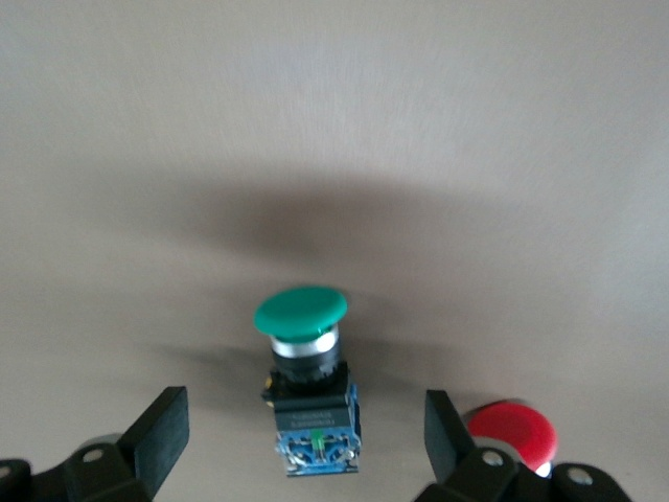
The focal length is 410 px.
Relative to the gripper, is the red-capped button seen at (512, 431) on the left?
Nope.
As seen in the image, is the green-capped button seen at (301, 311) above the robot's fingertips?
Yep.
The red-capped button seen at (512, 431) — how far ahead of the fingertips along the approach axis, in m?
0.012 m.
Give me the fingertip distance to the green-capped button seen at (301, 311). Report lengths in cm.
3.6 cm.
